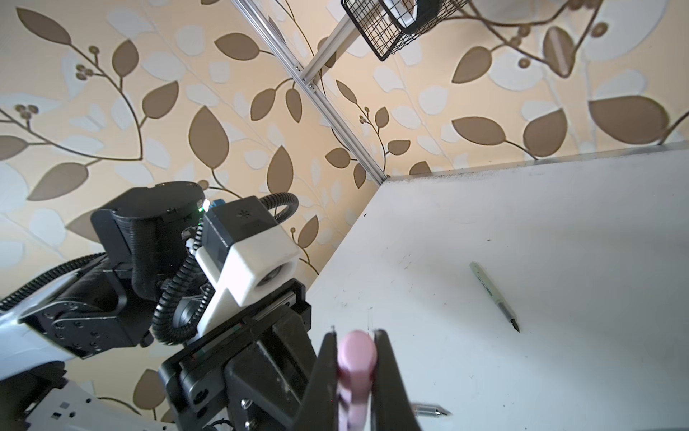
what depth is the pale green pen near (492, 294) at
0.360 m.

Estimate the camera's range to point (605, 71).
0.340 m.

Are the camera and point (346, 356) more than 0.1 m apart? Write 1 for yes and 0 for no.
0

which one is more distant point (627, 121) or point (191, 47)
Point (191, 47).

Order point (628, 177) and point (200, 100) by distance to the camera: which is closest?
Point (628, 177).

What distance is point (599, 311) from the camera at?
0.272 m.

